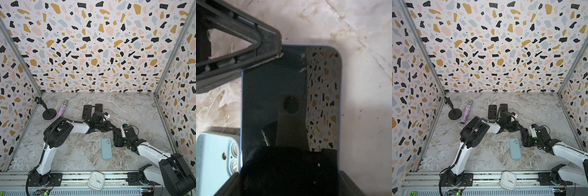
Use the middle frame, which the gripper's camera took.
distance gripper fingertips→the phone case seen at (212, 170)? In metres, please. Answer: 0.109
